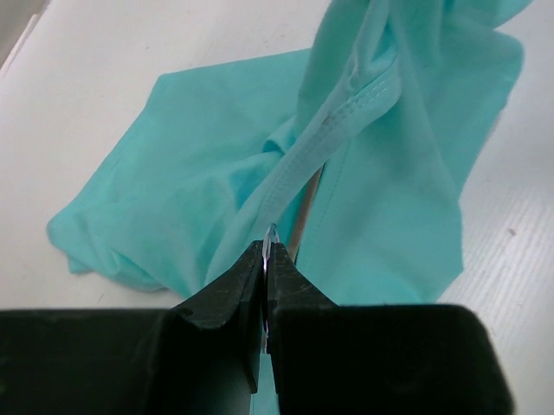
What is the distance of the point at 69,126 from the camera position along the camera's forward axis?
38.8 cm

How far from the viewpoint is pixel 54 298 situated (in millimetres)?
354

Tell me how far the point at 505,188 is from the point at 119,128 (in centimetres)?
39.3

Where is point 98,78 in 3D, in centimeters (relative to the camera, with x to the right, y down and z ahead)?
(-21.2, -15.7, 39.2)

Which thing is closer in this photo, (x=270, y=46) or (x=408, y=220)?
(x=408, y=220)

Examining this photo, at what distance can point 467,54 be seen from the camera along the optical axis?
290 mm

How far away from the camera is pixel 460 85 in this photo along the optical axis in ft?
0.985

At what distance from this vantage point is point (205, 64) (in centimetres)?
36.9

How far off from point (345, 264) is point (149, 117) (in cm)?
26.0

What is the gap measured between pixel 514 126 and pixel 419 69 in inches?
4.18

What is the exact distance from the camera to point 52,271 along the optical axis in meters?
0.360

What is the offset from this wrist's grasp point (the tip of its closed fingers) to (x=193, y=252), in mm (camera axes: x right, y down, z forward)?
(-72, 21, 158)

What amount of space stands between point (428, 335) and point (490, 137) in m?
0.334

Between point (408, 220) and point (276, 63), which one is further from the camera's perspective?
point (276, 63)

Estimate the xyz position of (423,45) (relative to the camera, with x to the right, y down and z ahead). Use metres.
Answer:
(0.116, -0.134, 0.269)

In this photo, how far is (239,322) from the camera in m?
0.071

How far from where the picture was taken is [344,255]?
0.302 m

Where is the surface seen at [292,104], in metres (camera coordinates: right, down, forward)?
(0.013, -0.108, 0.337)

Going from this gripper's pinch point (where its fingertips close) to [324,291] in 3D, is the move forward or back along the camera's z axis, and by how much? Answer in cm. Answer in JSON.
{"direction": "forward", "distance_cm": 15.0}

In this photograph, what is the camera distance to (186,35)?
1.245 ft

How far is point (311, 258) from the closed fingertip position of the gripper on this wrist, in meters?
0.153

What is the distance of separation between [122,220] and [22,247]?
5.62 inches

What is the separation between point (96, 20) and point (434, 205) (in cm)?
44.0

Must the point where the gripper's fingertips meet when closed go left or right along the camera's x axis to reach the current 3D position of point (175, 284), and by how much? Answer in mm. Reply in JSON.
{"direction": "left", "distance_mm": 90}

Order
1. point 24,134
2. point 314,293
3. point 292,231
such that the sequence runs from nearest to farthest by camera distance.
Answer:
point 314,293 < point 292,231 < point 24,134

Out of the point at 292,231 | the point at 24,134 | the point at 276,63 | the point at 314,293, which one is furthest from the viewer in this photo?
the point at 24,134

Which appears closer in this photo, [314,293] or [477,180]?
[314,293]
